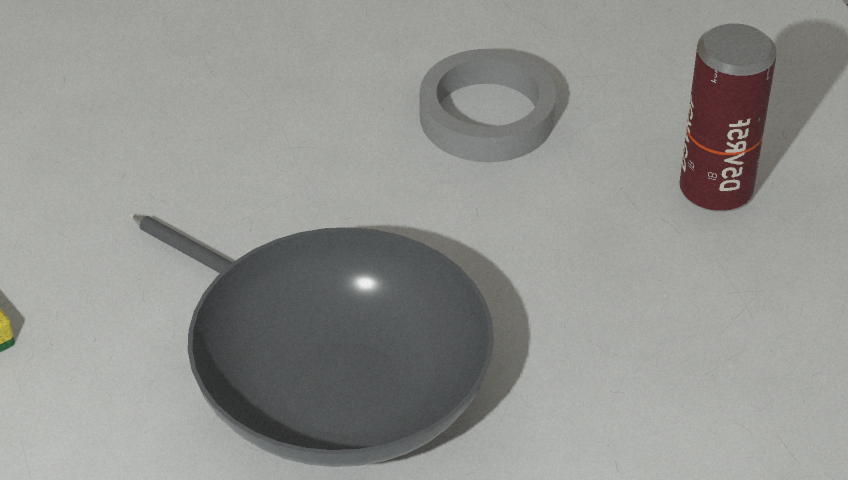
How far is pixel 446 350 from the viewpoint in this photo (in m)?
1.265

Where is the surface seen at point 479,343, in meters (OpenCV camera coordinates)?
(0.035, 0.066, 1.241)

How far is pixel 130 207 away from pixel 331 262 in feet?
0.568

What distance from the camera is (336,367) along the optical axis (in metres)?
1.271

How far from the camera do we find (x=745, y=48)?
51.16 inches

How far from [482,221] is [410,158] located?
0.083 m

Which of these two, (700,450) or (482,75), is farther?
(482,75)

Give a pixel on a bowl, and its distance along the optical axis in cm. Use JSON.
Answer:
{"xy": [340, 345], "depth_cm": 128.4}

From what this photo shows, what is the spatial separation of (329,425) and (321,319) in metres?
0.088

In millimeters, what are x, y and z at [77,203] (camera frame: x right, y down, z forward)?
(-247, -26, 1386)

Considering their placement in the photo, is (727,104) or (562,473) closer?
(562,473)

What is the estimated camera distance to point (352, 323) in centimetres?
129.6

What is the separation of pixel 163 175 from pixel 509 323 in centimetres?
28.5

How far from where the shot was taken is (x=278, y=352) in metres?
1.278

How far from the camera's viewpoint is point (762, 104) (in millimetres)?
1315

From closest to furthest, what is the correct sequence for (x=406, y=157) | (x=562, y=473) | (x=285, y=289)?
1. (x=562, y=473)
2. (x=285, y=289)
3. (x=406, y=157)

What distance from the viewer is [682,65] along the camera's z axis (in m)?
1.496

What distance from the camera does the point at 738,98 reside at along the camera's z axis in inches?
51.23
